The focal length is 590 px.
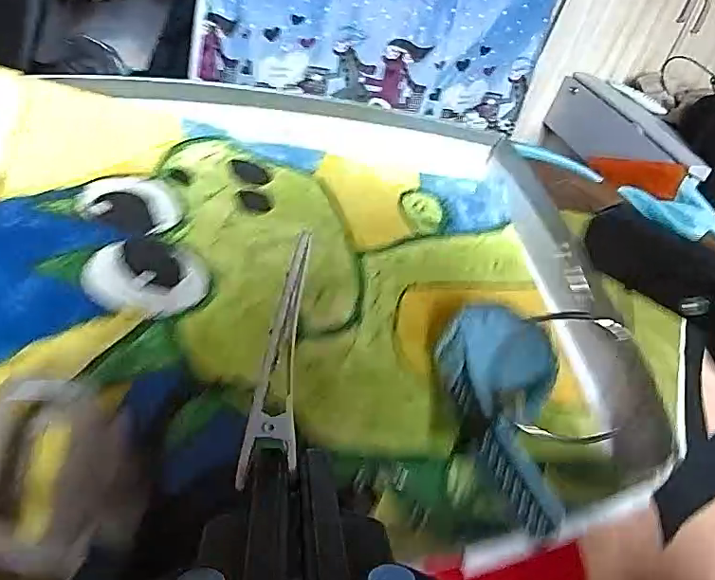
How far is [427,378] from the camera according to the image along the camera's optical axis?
0.271 meters

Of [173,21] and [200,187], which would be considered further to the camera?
[173,21]

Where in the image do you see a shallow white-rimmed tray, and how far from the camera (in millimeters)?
(527, 219), 373 millimeters

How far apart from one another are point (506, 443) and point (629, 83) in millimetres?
1309

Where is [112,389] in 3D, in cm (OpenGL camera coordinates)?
(-9.3, -3.7, -20.5)

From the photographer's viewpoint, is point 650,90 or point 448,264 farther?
point 650,90

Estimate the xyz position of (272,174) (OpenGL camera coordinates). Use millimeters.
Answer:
(-46, 64, -318)

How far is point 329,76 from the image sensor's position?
3.403 ft

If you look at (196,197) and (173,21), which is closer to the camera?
(196,197)

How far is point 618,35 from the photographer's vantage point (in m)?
1.145

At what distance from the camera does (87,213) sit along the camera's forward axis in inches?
9.99

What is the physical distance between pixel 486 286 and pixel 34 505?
0.262m

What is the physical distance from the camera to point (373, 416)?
0.245m

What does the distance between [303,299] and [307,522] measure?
184 millimetres

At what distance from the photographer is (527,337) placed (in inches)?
10.14

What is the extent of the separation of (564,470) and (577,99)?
1102mm

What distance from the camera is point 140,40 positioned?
1.018m

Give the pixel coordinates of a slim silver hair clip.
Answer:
(276,371)

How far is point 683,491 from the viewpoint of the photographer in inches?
13.30
